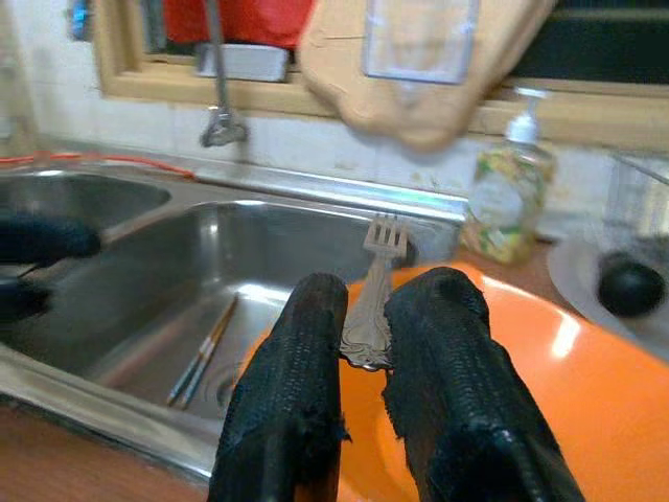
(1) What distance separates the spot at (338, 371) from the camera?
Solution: It's 2.8 in away.
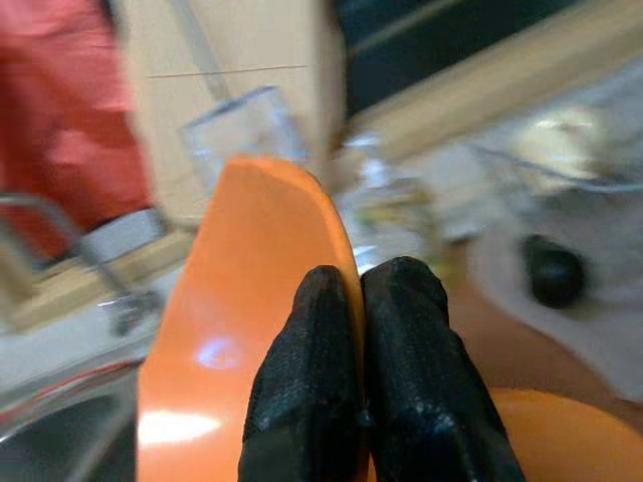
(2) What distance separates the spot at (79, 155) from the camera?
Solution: It's 23.6 in away.
